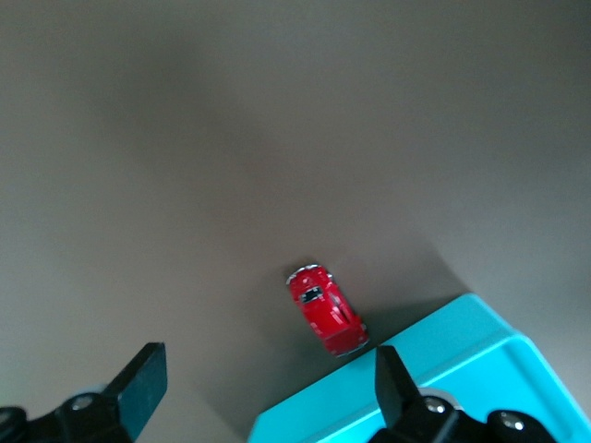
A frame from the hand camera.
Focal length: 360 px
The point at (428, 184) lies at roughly 35.1 centimetres from the camera.
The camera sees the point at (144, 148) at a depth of 36.7 centimetres.
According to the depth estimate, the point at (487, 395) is 40.9 centimetres from the camera.
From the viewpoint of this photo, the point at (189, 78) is 34.4 centimetres away.
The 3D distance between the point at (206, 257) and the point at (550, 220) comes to 35.6 centimetres.
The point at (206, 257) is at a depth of 39.5 centimetres.
